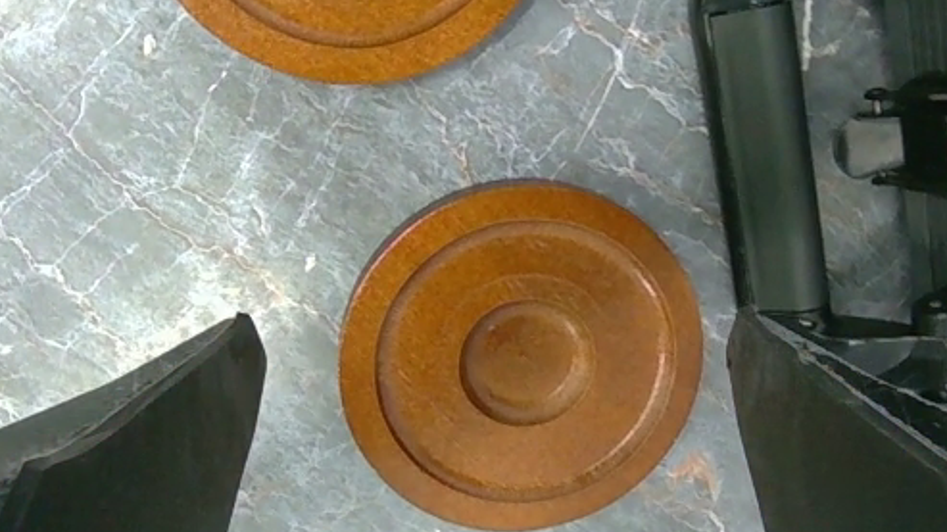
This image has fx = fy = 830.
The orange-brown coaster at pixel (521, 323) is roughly eleven centimetres across.
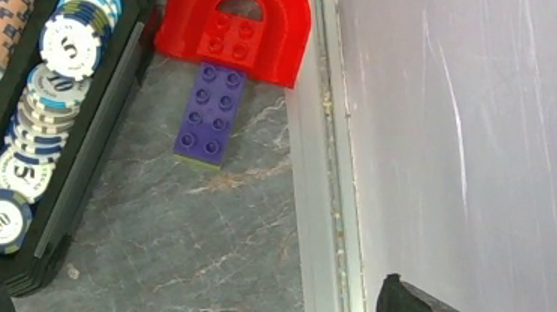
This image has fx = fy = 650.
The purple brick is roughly three centimetres across.
